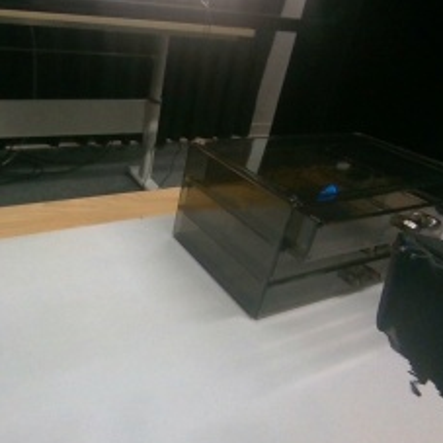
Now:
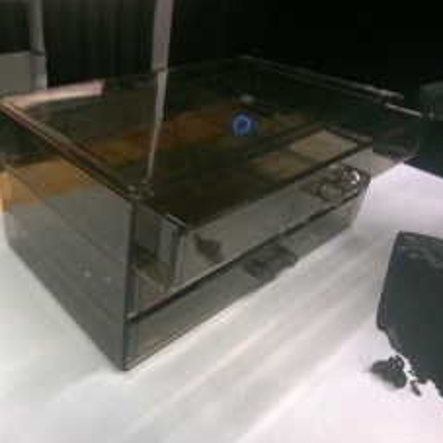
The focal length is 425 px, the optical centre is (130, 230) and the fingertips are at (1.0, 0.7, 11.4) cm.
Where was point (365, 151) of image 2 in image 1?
[432, 207]
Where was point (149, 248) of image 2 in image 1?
[291, 239]
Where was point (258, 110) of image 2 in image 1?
[357, 172]
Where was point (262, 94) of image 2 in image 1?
[363, 162]
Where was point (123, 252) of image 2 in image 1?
[278, 237]
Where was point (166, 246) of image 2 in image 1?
[305, 236]
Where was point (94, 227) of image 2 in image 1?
[257, 224]
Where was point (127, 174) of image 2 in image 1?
[286, 194]
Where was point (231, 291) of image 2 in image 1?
[330, 289]
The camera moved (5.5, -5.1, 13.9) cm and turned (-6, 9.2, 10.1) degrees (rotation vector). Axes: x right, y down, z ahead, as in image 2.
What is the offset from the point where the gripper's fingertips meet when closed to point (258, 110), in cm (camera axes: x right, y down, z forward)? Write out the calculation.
Same point in image 1: (357, 172)
Lens distortion: too large to triangulate
Depth ≈ 25.3 cm
Right of the camera = (x - centre x) · depth / focal length = (258 - 130) · 25.3 / 425 = 7.6 cm
Down from the camera = (y - centre y) · depth / focal length = (110 - 230) · 25.3 / 425 = -7.1 cm
From the fingertips = (right, down, depth) - fingertips = (7.6, -7.1, 25.3) - (1.0, 0.7, 11.4) = (6.6, -7.8, 13.9) cm
Between the fingers? no
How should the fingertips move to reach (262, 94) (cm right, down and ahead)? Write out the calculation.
Same point in image 1: (363, 162)
Lens distortion: small, but the shift is too small to rely on once the turn is undone
Depth ≈ 27.9 cm
Right of the camera = (x - centre x) · depth / focal length = (262 - 130) · 27.9 / 425 = 8.7 cm
Down from the camera = (y - centre y) · depth / focal length = (94 - 230) · 27.9 / 425 = -8.9 cm
From the fingertips = (right, down, depth) - fingertips = (8.7, -8.9, 27.9) - (1.0, 0.7, 11.4) = (7.7, -9.6, 16.5) cm
Between the fingers? no
